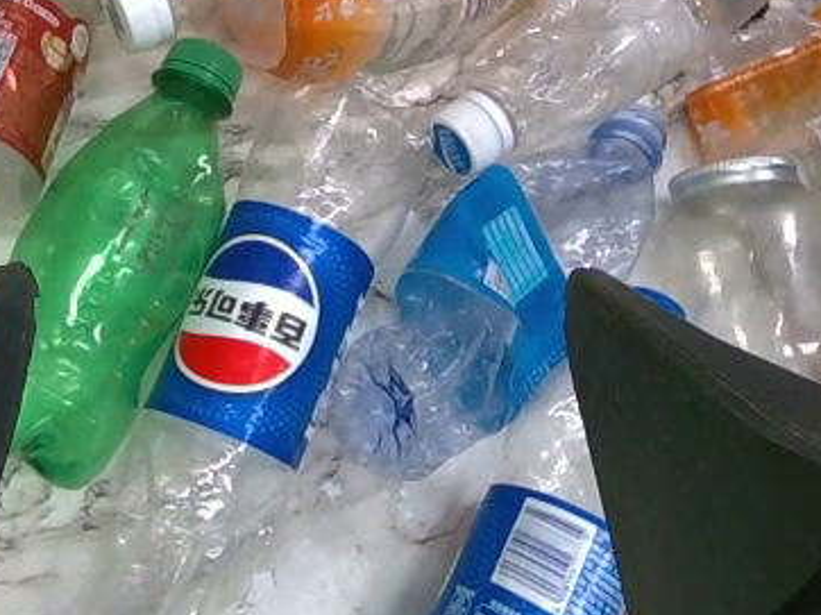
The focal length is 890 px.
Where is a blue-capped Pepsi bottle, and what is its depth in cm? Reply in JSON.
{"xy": [334, 178], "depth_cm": 31.4}
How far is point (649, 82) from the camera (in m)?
0.435
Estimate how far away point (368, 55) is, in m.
0.345
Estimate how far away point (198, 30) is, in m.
0.335
